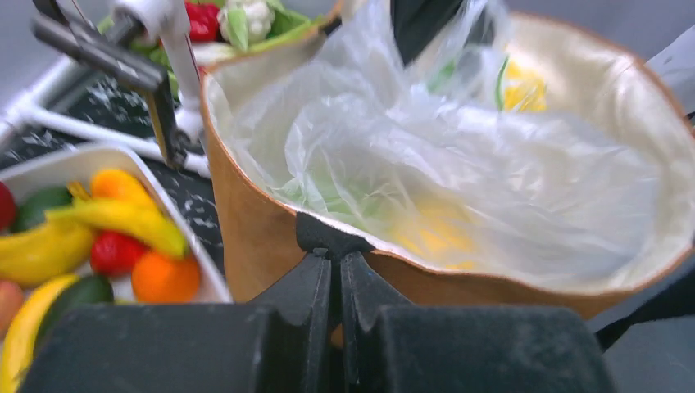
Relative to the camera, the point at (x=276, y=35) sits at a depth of 734 millimetres.
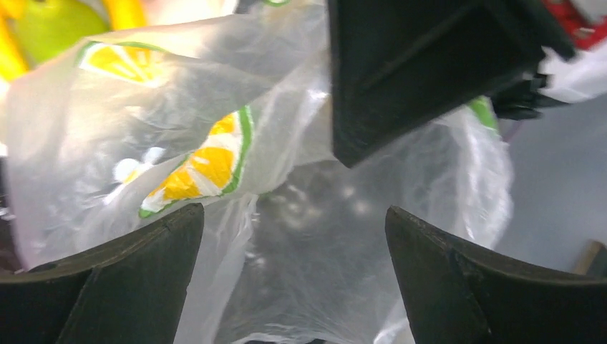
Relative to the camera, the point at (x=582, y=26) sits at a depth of 67 millimetres.
